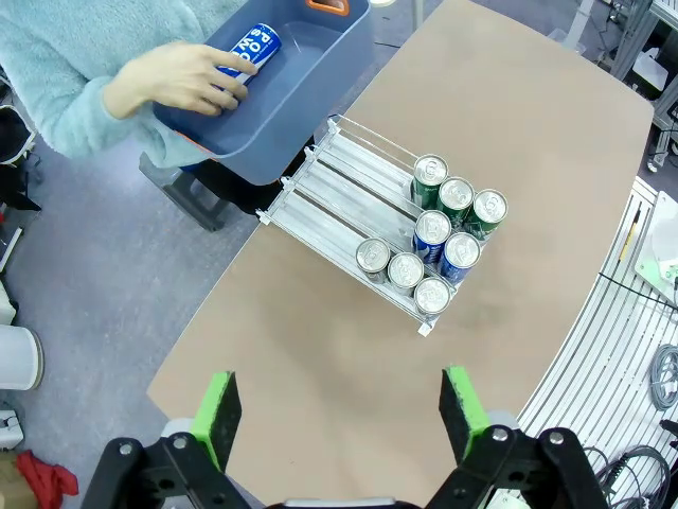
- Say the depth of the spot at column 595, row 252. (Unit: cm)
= 60.9
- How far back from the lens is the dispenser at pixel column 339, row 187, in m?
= 0.712
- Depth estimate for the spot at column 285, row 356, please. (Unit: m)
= 0.666
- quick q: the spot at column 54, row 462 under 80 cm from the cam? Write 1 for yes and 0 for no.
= 0
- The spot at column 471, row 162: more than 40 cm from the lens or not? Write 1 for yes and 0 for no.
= 1
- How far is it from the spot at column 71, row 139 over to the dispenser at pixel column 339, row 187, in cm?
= 48.0
